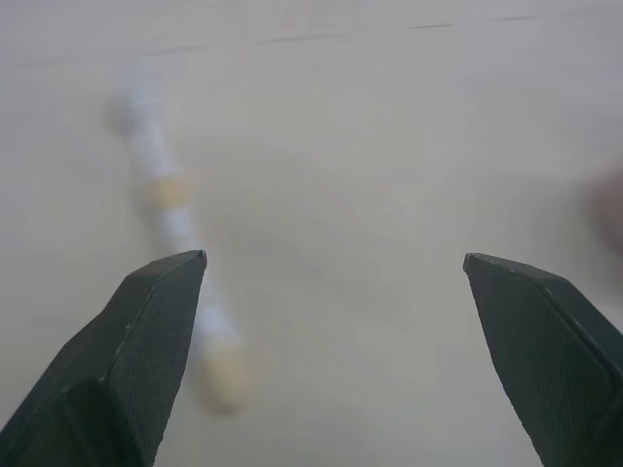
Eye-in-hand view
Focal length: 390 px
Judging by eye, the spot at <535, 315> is 0.071 m from the camera.
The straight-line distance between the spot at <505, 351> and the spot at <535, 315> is 0.013 m.
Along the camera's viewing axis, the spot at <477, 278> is 0.095 m out.
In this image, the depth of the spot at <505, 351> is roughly 0.080 m.
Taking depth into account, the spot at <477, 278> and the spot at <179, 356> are 0.072 m apart.
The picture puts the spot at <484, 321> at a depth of 0.090 m.
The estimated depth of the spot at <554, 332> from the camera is 0.066 m.
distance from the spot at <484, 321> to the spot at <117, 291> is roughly 0.079 m
